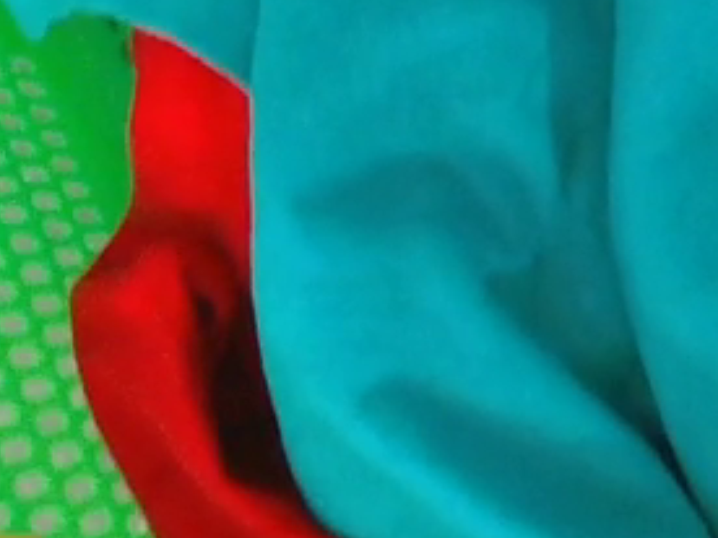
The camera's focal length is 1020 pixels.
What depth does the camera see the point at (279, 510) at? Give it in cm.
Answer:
18.8
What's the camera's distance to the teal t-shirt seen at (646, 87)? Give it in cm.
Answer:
14.1
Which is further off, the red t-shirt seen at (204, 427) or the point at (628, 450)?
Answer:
red t-shirt seen at (204, 427)
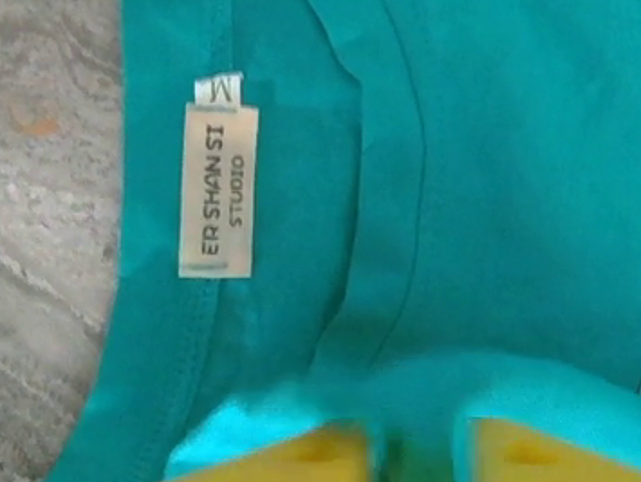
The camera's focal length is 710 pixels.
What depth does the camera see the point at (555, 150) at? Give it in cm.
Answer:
17.0
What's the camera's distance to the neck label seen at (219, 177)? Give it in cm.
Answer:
16.6
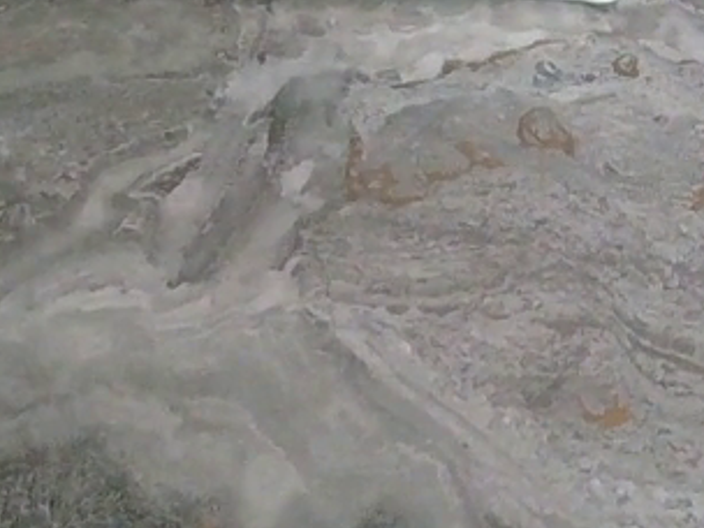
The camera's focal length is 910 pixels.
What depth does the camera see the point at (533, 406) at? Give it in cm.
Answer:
17.6
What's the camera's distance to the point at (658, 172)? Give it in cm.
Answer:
21.1
